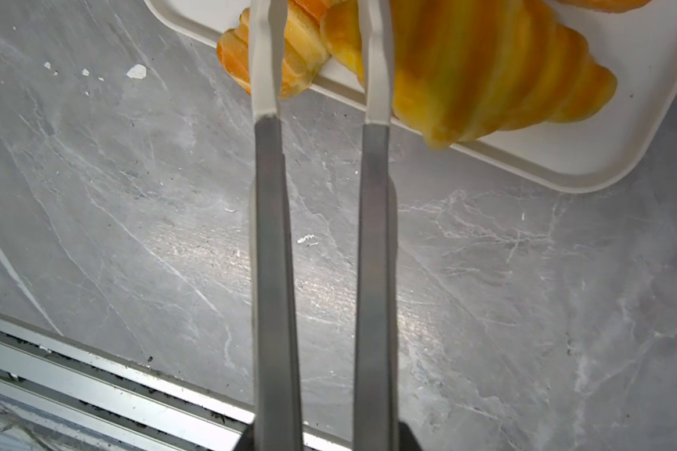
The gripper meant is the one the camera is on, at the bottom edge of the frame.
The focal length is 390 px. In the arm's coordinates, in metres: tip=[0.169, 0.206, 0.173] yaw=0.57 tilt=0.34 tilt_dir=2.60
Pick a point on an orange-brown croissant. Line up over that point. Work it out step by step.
Orange-brown croissant: at (494, 69)
Where the gripper would land: (320, 442)
Error right in the image ≈ 0.062 m
Error up in the image ≈ 0.098 m
Image right, in the arm's axes = (cos(yaw), sin(yaw)) = (cos(0.57), sin(0.57)) = (0.842, 0.540)
Image up, in the arm's axes = (-sin(yaw), cos(yaw)) = (-0.540, 0.842)
Move = error right × image right + error up × image up = 0.062 × (0.842, 0.540) + 0.098 × (-0.540, 0.842) = (-0.001, 0.116) m
Goal = tip + move = (0.169, 0.206) + (-0.001, 0.116) = (0.168, 0.322) m
Distance to move = √((-0.001)² + 0.116²) = 0.116 m
Lined up already (within 0.02 m)? 0.116 ≥ 0.02, so no
